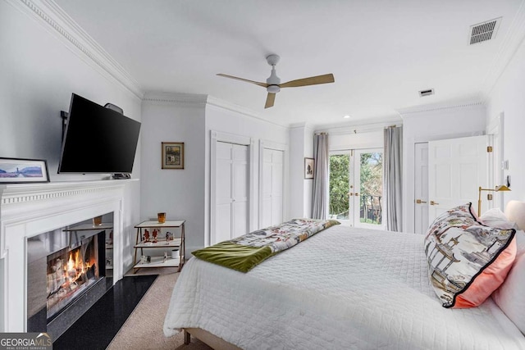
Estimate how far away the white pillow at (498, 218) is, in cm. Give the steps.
Opposite edges: (479, 218), (514, 224)
Real size ~ 23.7 cm
Size in the image = sqrt((514 - 479)**2 + (224 - 218)**2) = 36 px
Focal length ~ 260 px
Distance = focal length * real size / size in the image = 260 * 23.7 / 36 = 171.2 cm
